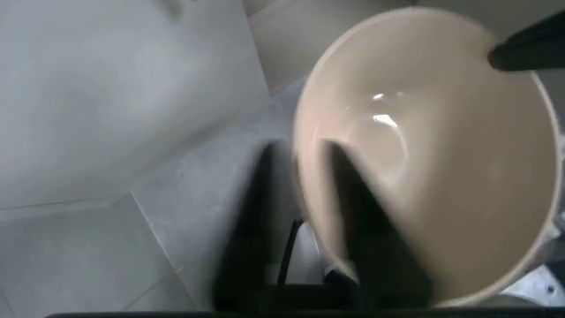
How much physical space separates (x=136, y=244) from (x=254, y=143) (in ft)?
1.17

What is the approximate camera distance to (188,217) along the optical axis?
0.71 m

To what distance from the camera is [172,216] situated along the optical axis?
71.1 cm

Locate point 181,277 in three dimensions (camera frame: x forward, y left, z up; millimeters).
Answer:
(718, 250, -283)

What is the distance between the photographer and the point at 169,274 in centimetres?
69.1

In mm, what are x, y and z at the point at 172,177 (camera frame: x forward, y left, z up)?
(711, 268, -35)

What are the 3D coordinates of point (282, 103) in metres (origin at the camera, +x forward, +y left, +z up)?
(0.721, -0.001, 0.149)

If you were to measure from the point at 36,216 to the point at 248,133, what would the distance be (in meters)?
0.44

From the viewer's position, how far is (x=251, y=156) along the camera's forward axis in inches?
28.60

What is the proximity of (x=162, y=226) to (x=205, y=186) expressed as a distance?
142mm

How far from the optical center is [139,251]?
0.65 meters

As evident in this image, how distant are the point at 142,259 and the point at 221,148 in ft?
1.01

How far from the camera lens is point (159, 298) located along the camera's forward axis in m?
0.62

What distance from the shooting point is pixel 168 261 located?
2.314 feet

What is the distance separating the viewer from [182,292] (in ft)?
2.28

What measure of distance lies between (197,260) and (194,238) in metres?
0.05

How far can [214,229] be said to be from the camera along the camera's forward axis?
716mm
